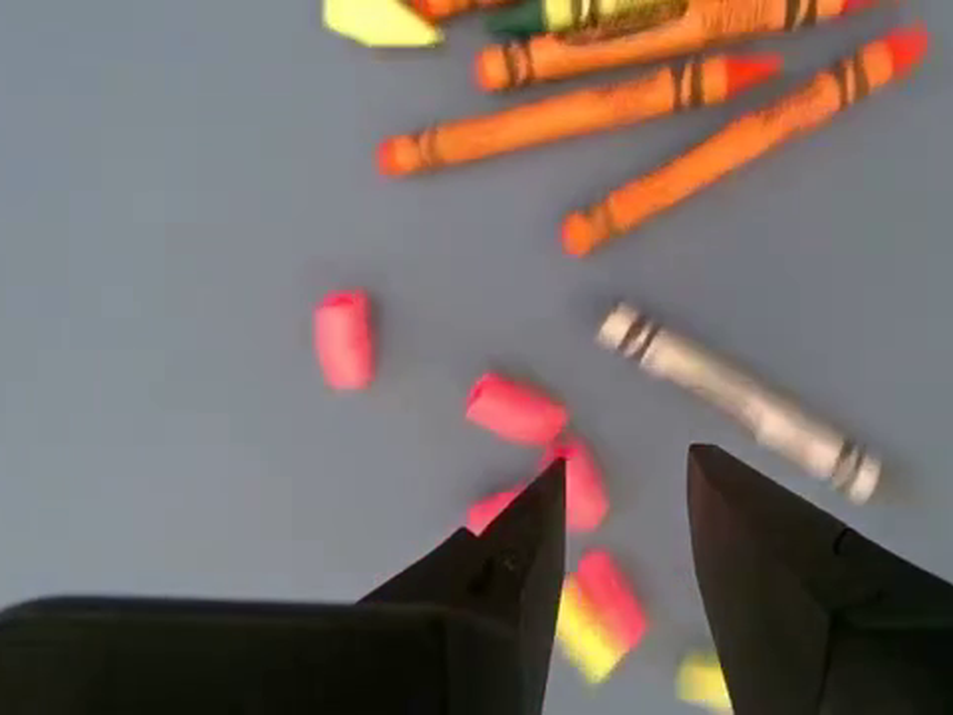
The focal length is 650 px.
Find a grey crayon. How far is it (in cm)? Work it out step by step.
Pixel: (672, 358)
Endpoints: (608, 318), (876, 485)
Span in the image = √((876 − 608)² + (485 − 318)²) = 316 px
Physical span ≈ 8.2 cm
Distance from the camera = focal length × physical span ÷ span in the image = 650 × 8.2 ÷ 316 = 16.9 cm
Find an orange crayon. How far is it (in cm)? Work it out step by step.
Pixel: (888, 56)
Endpoints: (564, 244), (926, 38)
Span in the image = √((926 − 564)² + (244 − 38)²) = 417 px
Physical span ≈ 9.0 cm
Distance from the camera = focal length × physical span ÷ span in the image = 650 × 9.0 ÷ 417 = 14.0 cm
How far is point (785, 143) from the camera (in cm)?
14.9
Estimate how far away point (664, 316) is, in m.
0.163
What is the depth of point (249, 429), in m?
0.185
